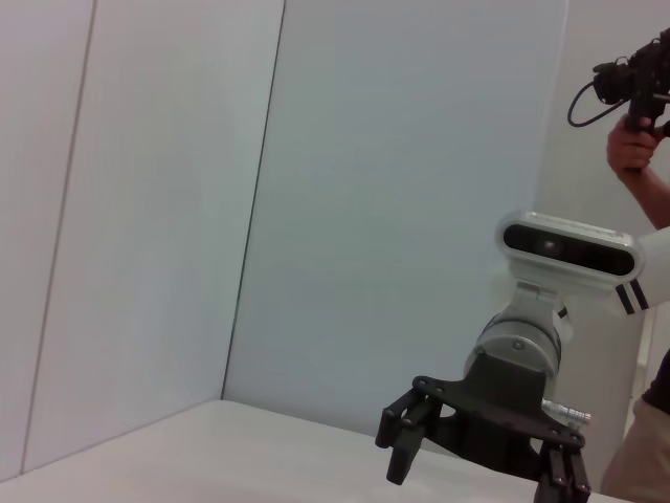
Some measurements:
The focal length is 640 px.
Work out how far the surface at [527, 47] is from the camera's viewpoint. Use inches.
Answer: Somewhere near 32.5 in.
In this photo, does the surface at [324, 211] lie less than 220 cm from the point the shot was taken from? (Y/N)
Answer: Y.
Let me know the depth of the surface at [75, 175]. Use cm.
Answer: Close to 56.6 cm.
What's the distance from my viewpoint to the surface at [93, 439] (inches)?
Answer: 26.3 in.
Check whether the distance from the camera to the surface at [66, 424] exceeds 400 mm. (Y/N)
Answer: Y.
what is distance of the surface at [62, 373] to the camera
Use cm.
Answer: Somewhere near 60.0 cm.
